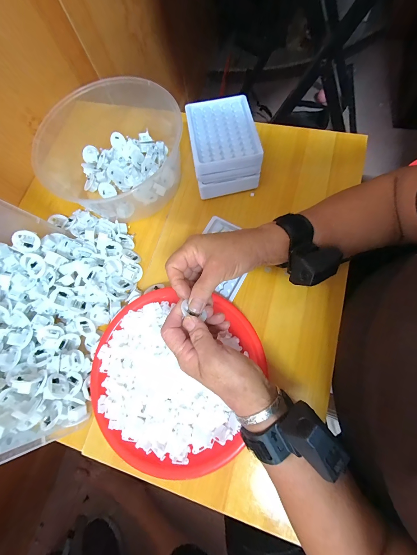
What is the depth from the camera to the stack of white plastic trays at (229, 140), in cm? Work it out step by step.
Edge pixels: (217, 99), (233, 193)
True size parallel to the image plane ≈ 15.7 cm
Size in pixels = √((233 − 217)² + (193 − 99)²) = 95 px
Focal length ≈ 240 px
Depth = focal length × true size / size in pixels = 240 × 15.7 / 95 = 39.7 cm
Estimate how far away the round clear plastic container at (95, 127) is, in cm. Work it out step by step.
Edge pixels: (31, 149), (179, 149)
True size parallel to the image plane ≈ 25.0 cm
Size in pixels = 179 − 31 = 148 px
Depth = focal length × true size / size in pixels = 240 × 25.0 / 148 = 40.5 cm
